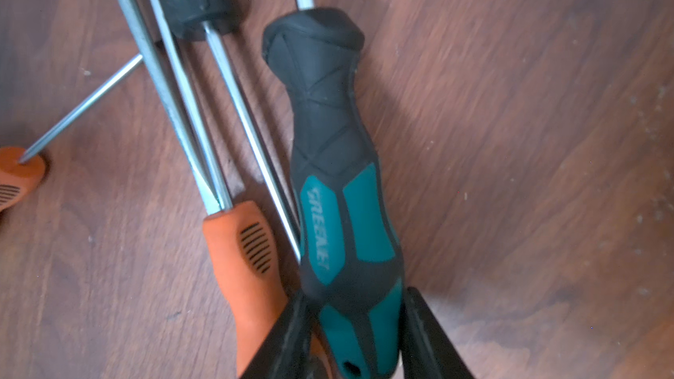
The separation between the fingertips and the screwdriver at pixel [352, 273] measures 29 millimetres.
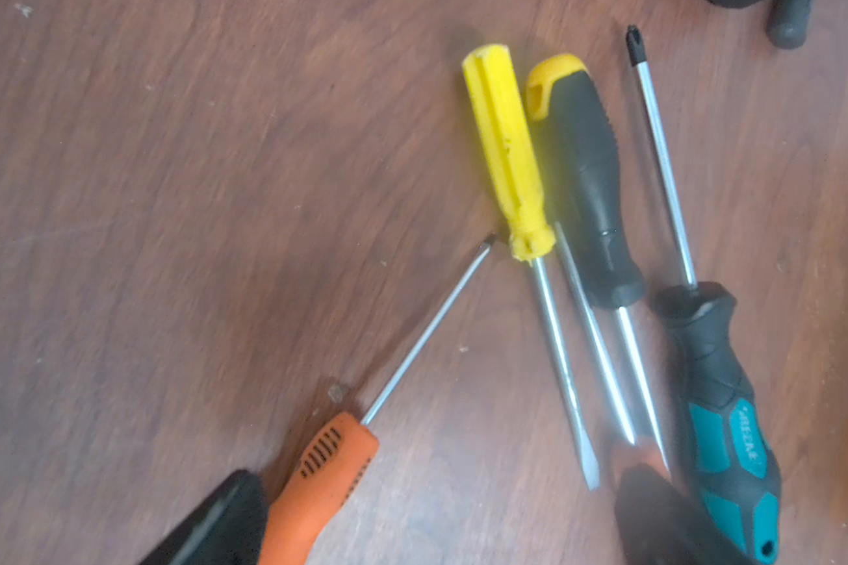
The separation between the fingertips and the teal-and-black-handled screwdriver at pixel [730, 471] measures 137 millimetres.
